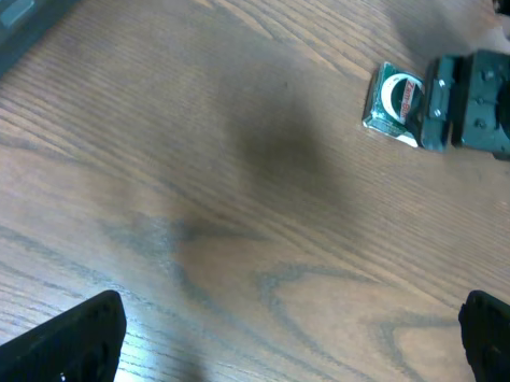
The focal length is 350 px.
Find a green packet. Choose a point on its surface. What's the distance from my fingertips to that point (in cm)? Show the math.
Where the fingertips would meet: at (286, 312), depth ~ 9.5 cm
Green packet: at (396, 90), depth ~ 31.7 cm
Forward = object depth - fingertip depth = 31.7 - 9.5 = 22.2 cm
Right of the fingertips ~ 9.7 cm
Down from the fingertips ~ -12.3 cm
Distance = sqrt(forward**2 + right**2 + down**2) = sqrt(22.2**2 + 9.7**2 + (-12.3)**2) = 27.2 cm
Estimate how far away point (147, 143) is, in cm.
27.6
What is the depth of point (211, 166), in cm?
28.6
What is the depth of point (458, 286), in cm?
32.6
